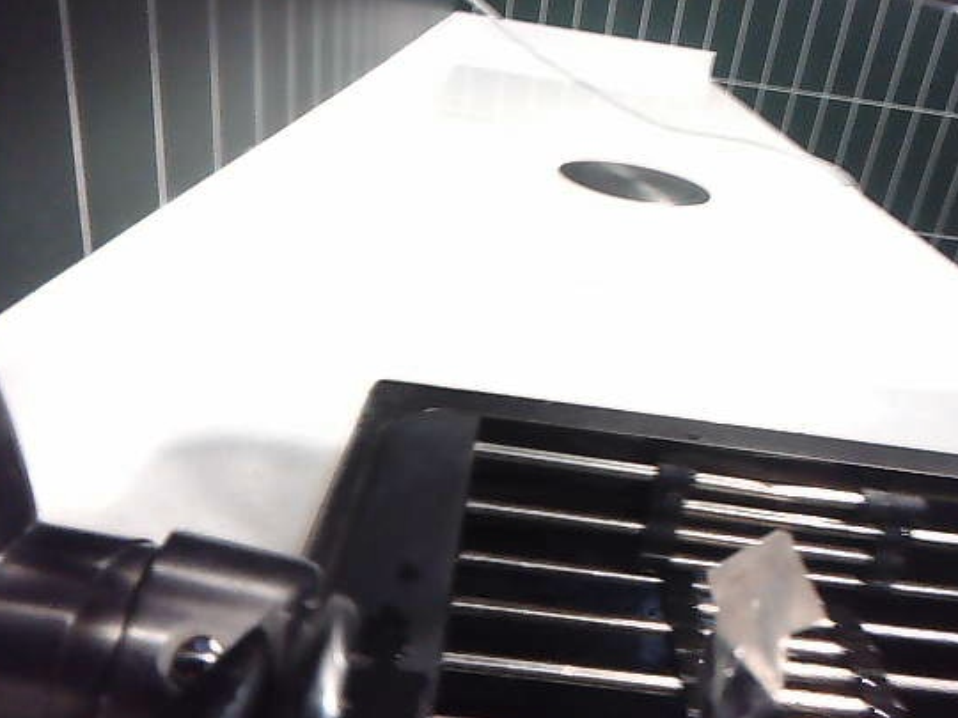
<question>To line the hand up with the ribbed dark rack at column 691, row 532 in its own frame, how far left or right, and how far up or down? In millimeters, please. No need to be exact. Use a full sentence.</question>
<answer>To line the gripper up with the ribbed dark rack at column 691, row 532 in its own frame, it should move 69 mm to the right and 189 mm down.</answer>
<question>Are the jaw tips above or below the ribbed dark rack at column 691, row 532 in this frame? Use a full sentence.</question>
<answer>The jaw tips appear below the ribbed dark rack at column 691, row 532 in the frame.</answer>
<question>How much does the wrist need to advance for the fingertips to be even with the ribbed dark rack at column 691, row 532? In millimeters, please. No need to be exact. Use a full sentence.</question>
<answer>In the pointing direction, the distance still to close between the jaws and the ribbed dark rack at column 691, row 532 is 229 mm.</answer>
